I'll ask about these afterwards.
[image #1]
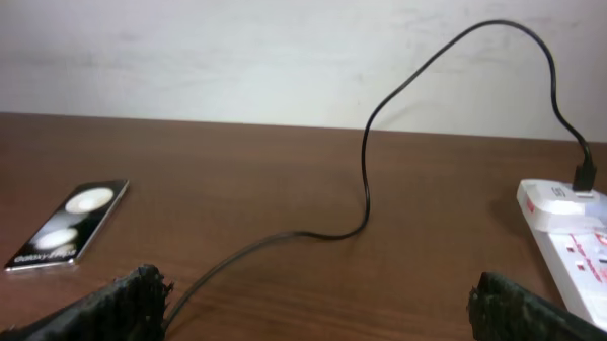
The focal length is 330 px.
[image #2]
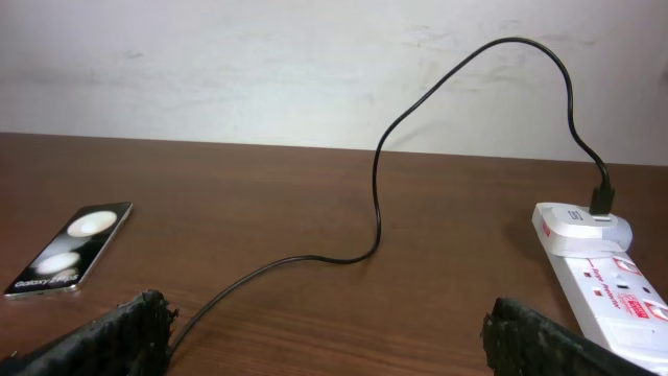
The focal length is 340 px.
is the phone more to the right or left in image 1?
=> left
